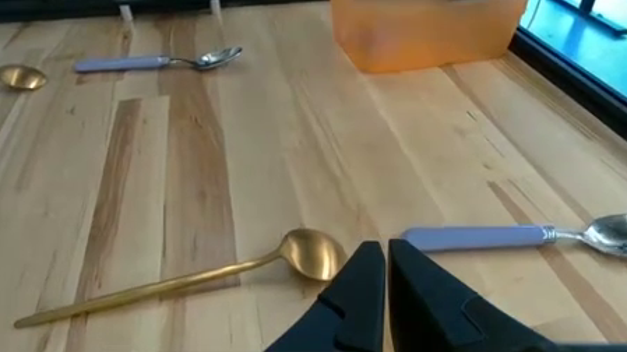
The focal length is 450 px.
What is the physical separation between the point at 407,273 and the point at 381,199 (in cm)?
23.0

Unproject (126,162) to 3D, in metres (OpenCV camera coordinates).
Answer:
(-0.139, -0.010, 0.347)

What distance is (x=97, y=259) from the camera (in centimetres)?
27.4

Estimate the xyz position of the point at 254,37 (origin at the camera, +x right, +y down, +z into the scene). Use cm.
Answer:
(-6.6, -15.9, 52.8)

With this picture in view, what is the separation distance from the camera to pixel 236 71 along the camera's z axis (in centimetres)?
46.0

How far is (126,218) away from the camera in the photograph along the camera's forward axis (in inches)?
11.82

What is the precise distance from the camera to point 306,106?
408 millimetres

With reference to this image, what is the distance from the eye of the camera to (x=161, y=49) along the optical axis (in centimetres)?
50.2

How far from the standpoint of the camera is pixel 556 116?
389 millimetres

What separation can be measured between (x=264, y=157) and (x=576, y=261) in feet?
0.733

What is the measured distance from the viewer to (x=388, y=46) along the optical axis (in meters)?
0.436

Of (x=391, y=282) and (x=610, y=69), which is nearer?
(x=391, y=282)

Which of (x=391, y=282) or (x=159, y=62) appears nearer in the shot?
(x=391, y=282)

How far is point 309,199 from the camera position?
313 millimetres

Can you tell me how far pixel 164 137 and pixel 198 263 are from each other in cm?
14.1

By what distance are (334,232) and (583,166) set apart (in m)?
0.203

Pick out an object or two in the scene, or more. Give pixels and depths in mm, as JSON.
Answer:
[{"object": "lavender-handled spoon", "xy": [542, 233], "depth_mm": 270}, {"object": "gold spoon", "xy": [180, 281], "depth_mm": 257}]

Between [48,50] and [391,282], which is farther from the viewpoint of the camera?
[48,50]
